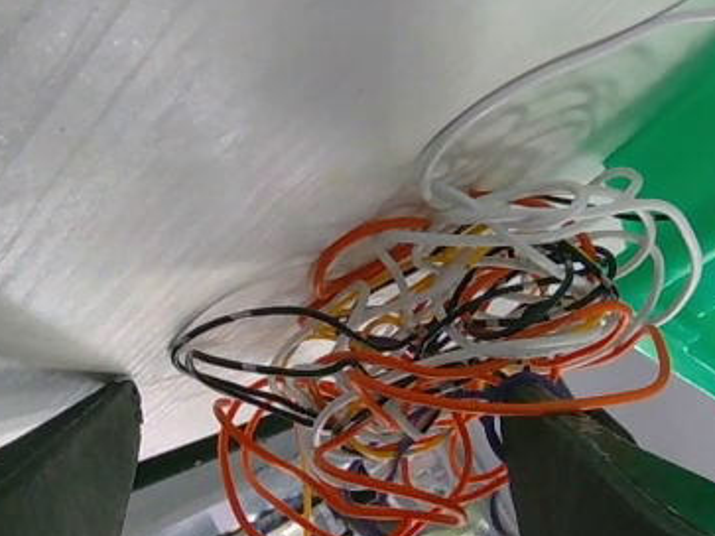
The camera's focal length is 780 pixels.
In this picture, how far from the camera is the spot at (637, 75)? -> 14.8 centimeters or so.
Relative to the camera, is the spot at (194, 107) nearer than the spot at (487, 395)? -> Yes
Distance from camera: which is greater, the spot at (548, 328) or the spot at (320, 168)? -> Looks like the spot at (548, 328).
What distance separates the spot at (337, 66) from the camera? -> 8.6 centimeters, roughly.
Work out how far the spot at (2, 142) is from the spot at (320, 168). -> About 5.0 centimeters.
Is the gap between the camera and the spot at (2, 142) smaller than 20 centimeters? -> Yes
